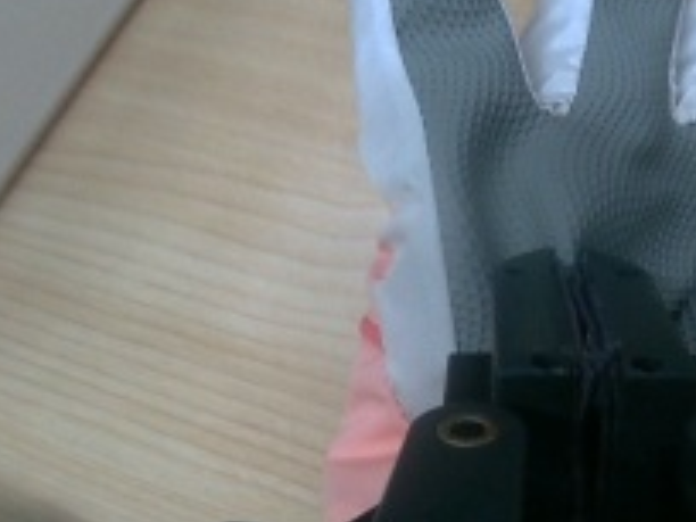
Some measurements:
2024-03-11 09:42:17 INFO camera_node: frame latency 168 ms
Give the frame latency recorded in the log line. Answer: The recorded frame latency is 168 ms.
What is the distance between the camera and the spot at pixel x=8, y=339? (Unit: millimetres) Digits only. Answer: 232
whether the spot at pixel x=312, y=479 is farther from the viewer than the spot at pixel x=690, y=281 Answer: Yep
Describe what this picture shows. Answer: A glove with a grey textured palm, white sides and a pink lower part lies on a light wood-grain surface, with black gripper jaws over it and a greyish object in the upper-left corner.
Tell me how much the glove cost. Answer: I can't tell what the glove cost from a photo.
Let me know the depth of the grey-palmed pink padded glove near x=656, y=131. (Unit: millimetres) Digits only. Answer: 123
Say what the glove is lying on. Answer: The glove is lying on a surface with a light wood grain.
